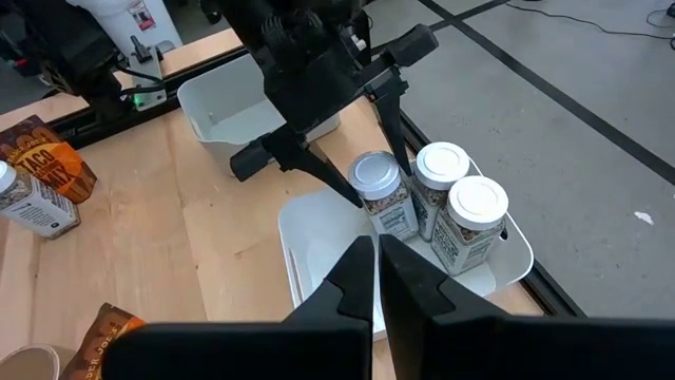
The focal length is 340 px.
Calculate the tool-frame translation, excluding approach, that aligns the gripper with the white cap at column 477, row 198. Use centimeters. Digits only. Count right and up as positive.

[9.7, -4.3]

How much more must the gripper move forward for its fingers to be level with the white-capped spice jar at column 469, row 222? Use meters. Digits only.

0.140

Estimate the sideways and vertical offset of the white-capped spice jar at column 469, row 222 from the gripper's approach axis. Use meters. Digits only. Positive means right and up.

[0.089, -0.057]

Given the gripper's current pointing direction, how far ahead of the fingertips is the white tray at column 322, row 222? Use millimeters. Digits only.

223

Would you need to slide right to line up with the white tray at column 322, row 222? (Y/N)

N

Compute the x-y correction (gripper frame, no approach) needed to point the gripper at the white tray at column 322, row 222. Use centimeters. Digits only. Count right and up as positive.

[-2.9, -9.7]

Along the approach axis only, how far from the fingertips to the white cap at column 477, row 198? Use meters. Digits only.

0.154

